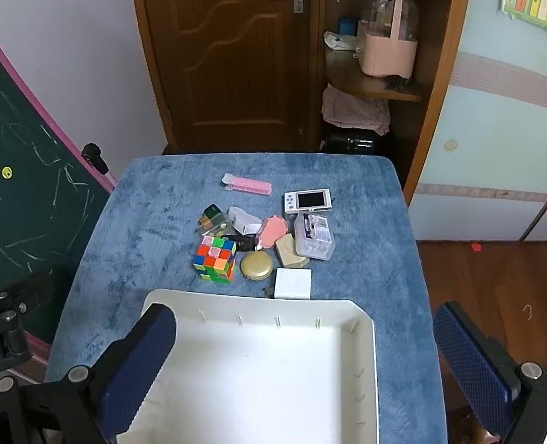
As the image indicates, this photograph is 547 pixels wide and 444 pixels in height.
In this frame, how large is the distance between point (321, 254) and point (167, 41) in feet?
4.50

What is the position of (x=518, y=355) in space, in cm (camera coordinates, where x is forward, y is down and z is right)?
(88.3, 55.9, 97.3)

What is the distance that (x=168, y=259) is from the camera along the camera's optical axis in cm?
54.2

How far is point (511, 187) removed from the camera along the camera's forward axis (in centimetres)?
97.0

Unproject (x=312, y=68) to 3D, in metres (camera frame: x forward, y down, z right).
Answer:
(1.316, -0.718, 0.169)

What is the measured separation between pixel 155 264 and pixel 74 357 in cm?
23.7

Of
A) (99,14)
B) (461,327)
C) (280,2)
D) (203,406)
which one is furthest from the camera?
(280,2)

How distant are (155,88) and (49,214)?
3.639ft

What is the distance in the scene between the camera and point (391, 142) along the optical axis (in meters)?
1.16

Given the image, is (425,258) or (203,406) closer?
(203,406)

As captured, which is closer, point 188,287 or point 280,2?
point 188,287

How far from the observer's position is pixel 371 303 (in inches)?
18.18

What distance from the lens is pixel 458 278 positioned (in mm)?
1157

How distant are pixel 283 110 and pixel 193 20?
2.168 feet

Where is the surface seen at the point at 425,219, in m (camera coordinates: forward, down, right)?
(1.182, -0.010, 0.626)

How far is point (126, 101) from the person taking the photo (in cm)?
126.3

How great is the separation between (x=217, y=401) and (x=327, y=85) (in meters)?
1.39

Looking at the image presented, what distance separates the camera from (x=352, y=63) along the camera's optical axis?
3.229 feet

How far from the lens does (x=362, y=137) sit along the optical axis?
46.29 inches

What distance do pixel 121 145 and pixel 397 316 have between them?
1.33 meters

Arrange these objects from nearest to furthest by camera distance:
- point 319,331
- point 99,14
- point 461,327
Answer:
1. point 461,327
2. point 319,331
3. point 99,14

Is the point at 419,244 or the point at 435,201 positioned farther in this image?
the point at 419,244

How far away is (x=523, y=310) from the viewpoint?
1.00 metres
